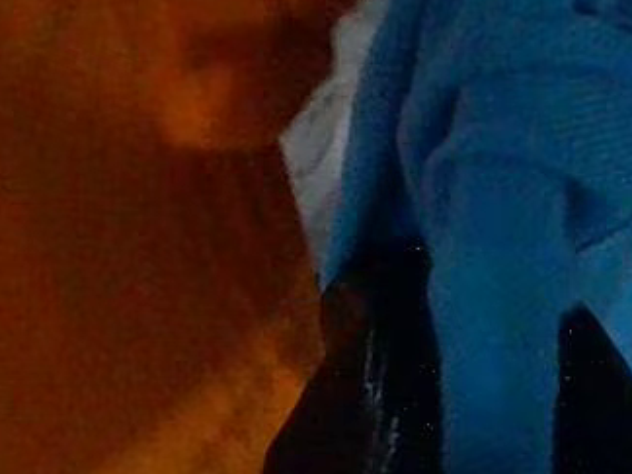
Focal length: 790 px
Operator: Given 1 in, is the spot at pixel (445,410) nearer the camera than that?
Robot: no
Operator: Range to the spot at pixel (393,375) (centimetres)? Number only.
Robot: 6.6
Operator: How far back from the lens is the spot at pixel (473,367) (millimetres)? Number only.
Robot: 59
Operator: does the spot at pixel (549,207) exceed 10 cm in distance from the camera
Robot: no
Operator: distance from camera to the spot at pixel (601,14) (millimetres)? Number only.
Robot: 68
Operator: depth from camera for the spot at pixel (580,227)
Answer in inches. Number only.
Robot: 2.6
